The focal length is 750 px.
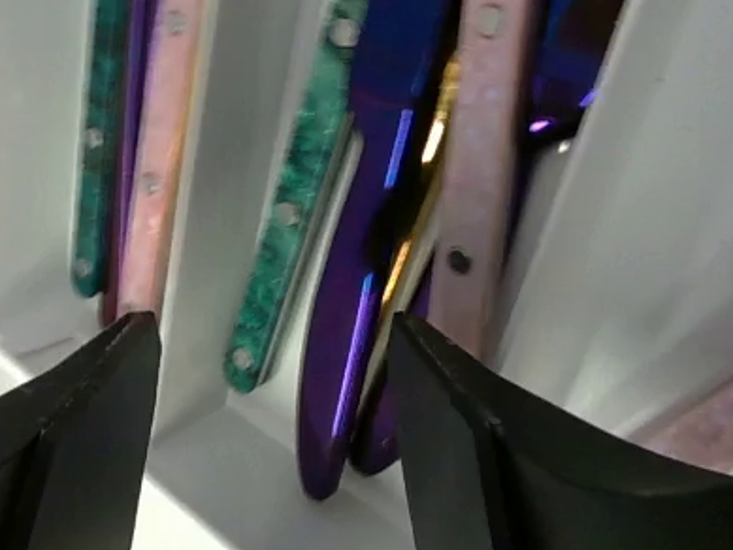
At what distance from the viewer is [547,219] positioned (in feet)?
0.499

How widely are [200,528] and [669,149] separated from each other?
0.443 ft

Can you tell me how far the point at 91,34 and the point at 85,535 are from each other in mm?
150

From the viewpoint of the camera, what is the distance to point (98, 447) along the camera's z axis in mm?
104

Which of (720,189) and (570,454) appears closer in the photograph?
(570,454)

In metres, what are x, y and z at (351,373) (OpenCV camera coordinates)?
(-0.004, 0.023, 0.179)

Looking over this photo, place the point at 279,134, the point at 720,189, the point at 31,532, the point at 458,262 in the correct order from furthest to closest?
the point at 279,134, the point at 458,262, the point at 720,189, the point at 31,532

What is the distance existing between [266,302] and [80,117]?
89 millimetres

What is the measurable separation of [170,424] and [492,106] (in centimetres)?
12.3

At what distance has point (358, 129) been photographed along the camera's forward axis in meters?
0.162

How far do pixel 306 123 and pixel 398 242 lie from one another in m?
0.035

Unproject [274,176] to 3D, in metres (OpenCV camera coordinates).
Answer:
(-0.024, -0.026, 0.190)

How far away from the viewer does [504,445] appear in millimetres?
84

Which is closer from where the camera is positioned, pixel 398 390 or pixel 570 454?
pixel 570 454

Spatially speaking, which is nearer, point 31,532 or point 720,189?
point 31,532

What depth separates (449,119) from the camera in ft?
0.496

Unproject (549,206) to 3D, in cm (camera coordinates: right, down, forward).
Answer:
(3.6, -1.4, 15.2)

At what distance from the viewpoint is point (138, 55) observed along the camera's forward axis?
19.1 centimetres

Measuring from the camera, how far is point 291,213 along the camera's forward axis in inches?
7.09

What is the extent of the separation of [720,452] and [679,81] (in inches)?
2.58

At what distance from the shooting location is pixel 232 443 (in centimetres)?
20.8

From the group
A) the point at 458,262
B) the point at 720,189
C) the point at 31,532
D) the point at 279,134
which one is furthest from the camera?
the point at 279,134

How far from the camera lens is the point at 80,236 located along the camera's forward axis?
229mm
